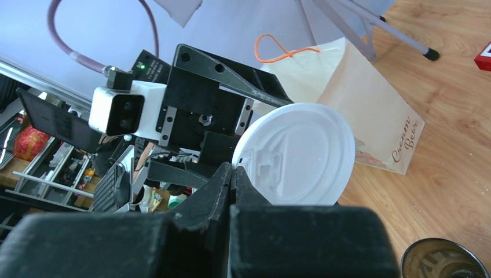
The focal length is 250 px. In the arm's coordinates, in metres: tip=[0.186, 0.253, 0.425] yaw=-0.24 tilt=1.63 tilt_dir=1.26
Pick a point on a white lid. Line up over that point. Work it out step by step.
White lid: at (293, 153)
Spot straight below the gripper: (275, 189)
Error right in the image ~ 0.021 m
Error up in the image ~ 0.016 m
Image right, in the arm's axes = (cos(yaw), sin(yaw)) = (cos(-0.24), sin(-0.24)) = (0.971, -0.238)
Image up, in the arm's axes = (-sin(yaw), cos(yaw)) = (0.238, 0.971)
Move = error right * image right + error up * image up = 0.021 * (0.971, -0.238) + 0.016 * (0.238, 0.971) = (0.024, 0.011) m
New position = tip + move = (0.186, 0.253) + (0.024, 0.011) = (0.210, 0.264) m
Length of the move = sqrt(0.024**2 + 0.011**2) = 0.026 m
Lined up already (within 0.02 m)? 0.026 >= 0.02, so no
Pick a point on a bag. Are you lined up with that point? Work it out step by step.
Bag: at (345, 75)
Spot straight below the gripper: (275, 189)
Error right in the image ~ 0.043 m
Error up in the image ~ 0.224 m
Image right, in the arm's axes = (cos(yaw), sin(yaw)) = (cos(-0.24), sin(-0.24)) = (0.971, -0.238)
Image up, in the arm's axes = (-sin(yaw), cos(yaw)) = (0.238, 0.971)
Move = error right * image right + error up * image up = 0.043 * (0.971, -0.238) + 0.224 * (0.238, 0.971) = (0.095, 0.207) m
New position = tip + move = (0.186, 0.253) + (0.095, 0.207) = (0.281, 0.460) m
Length of the move = sqrt(0.095**2 + 0.207**2) = 0.228 m
Lined up (within 0.02 m)? 0.228 >= 0.02, so no
